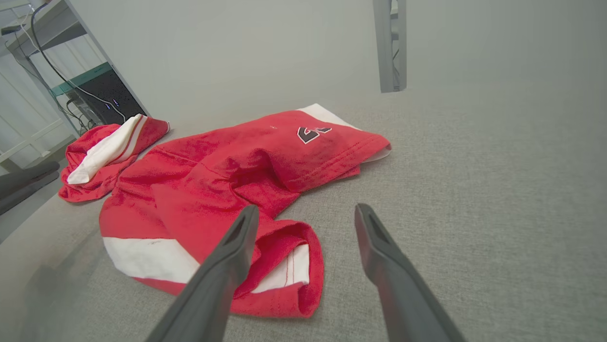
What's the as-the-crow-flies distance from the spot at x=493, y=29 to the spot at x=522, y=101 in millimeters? 351 millimetres
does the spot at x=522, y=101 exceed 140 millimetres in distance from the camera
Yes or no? yes
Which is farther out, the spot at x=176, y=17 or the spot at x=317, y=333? the spot at x=176, y=17
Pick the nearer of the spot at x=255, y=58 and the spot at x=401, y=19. the spot at x=401, y=19
